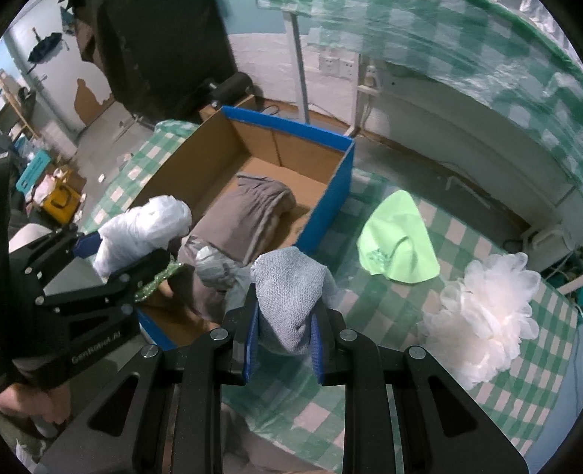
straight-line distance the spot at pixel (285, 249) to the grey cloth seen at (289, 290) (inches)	1.1
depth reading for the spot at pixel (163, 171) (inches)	11.3
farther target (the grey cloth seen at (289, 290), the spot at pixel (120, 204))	spot at pixel (120, 204)
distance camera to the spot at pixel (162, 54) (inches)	23.6
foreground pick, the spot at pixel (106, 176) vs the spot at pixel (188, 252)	spot at pixel (188, 252)
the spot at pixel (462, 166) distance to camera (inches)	27.1
